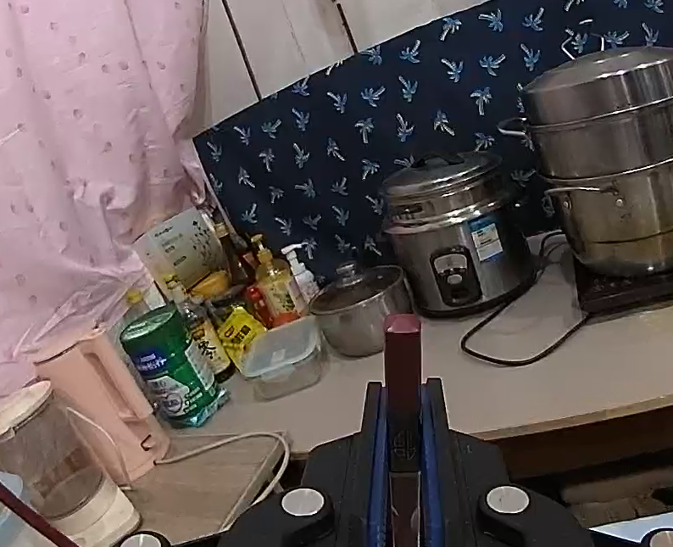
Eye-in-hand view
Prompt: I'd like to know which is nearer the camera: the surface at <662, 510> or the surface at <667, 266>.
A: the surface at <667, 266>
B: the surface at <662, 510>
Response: A

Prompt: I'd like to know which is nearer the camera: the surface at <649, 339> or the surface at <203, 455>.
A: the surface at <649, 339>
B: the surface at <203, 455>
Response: A

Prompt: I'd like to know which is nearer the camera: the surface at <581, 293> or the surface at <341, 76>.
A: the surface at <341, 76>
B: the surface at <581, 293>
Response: B

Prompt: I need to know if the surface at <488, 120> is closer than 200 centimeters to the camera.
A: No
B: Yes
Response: B

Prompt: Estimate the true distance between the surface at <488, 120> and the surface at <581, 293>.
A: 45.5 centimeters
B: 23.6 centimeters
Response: A

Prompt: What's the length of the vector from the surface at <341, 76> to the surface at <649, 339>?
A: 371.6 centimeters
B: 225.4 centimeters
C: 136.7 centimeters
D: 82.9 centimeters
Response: D

